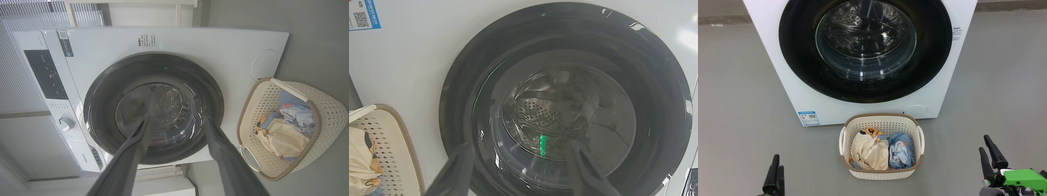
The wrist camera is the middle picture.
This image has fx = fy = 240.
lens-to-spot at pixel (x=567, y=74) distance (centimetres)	47.7
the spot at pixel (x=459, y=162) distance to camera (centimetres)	9.0
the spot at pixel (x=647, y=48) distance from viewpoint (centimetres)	38.5
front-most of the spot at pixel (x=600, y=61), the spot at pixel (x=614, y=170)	spot at pixel (x=600, y=61)
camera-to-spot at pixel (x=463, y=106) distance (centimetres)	47.3
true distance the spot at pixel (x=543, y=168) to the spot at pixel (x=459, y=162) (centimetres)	51.4
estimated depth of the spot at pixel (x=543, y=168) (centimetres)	57.6
